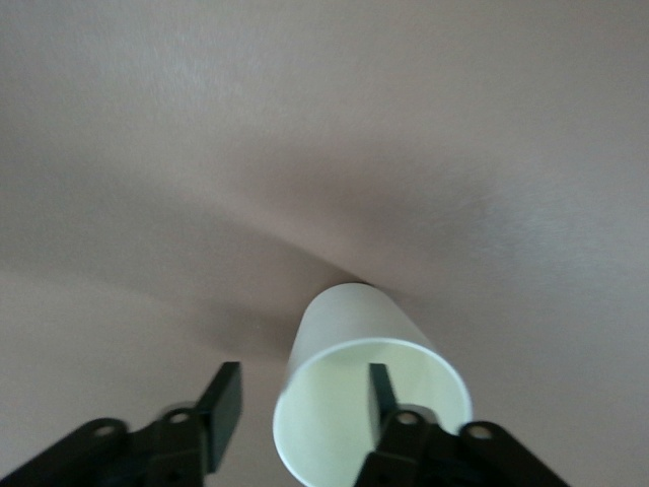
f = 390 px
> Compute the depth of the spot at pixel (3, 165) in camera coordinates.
7.8 in
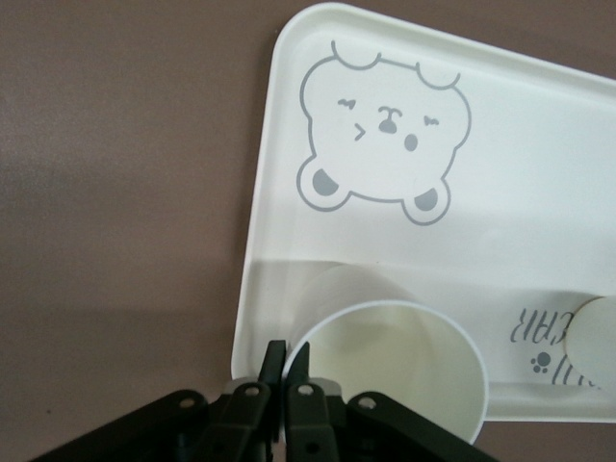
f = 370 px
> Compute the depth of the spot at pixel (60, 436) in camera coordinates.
7.6 in
